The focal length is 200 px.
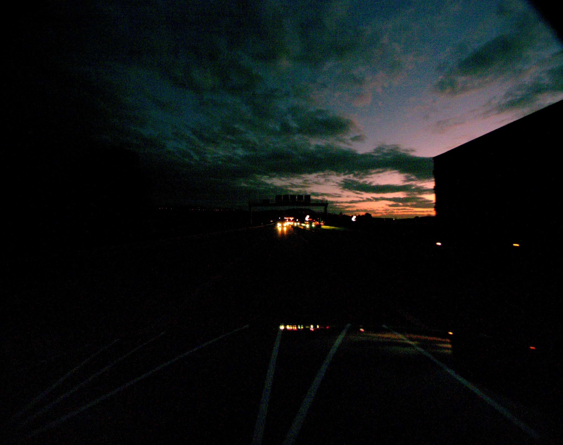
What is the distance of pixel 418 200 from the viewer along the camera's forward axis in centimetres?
851

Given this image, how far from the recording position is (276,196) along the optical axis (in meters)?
53.0

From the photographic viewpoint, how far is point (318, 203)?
171 feet

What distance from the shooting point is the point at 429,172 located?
25.8 feet

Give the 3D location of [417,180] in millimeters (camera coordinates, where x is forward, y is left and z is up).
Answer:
(8620, -5873, 1911)

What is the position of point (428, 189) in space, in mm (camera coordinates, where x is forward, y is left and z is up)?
(7952, -5857, 1406)

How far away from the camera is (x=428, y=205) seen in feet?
26.2

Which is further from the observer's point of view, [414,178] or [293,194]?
[293,194]

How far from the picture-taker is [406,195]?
9.32 metres

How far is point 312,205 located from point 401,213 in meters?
43.4

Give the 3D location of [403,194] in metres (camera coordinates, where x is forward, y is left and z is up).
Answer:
(9.52, -5.83, 1.47)

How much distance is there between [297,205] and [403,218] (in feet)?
143

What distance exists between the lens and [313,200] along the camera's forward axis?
171 ft

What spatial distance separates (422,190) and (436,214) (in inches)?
50.2

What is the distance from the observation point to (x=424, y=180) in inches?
320

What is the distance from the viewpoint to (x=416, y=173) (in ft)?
28.3

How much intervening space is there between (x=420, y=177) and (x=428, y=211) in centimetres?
149

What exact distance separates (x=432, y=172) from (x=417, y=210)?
5.52ft

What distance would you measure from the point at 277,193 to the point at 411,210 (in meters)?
43.3
